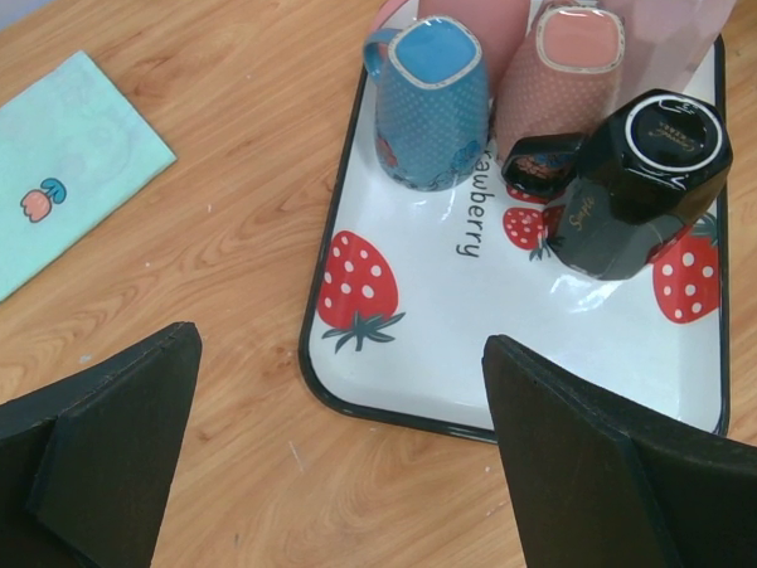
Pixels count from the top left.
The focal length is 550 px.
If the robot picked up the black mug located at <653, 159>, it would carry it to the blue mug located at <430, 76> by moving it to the left in the frame.
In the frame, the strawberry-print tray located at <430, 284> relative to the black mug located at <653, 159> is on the left.
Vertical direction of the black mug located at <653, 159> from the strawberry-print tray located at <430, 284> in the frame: up
